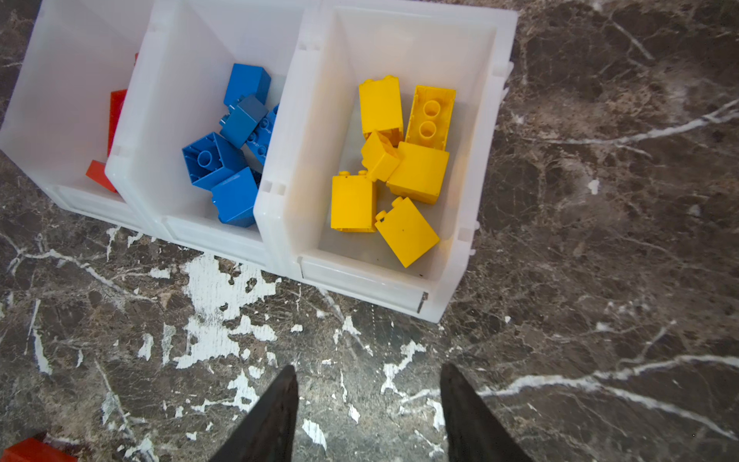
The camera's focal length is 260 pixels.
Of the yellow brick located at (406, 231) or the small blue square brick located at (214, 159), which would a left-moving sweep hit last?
The small blue square brick
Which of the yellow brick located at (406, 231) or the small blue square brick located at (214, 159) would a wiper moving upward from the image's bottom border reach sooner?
The yellow brick
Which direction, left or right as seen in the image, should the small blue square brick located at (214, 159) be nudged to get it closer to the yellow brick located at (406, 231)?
Right
